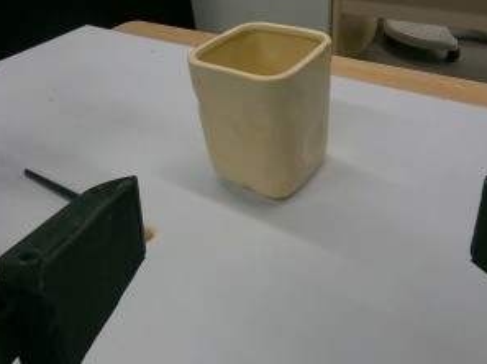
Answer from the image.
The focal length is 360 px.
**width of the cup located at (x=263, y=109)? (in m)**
0.096 m

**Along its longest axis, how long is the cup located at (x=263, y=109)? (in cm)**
13.5 cm

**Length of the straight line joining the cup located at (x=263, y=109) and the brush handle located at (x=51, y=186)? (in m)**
0.214 m

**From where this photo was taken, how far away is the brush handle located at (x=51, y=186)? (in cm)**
31.0 cm

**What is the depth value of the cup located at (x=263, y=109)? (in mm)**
223 mm

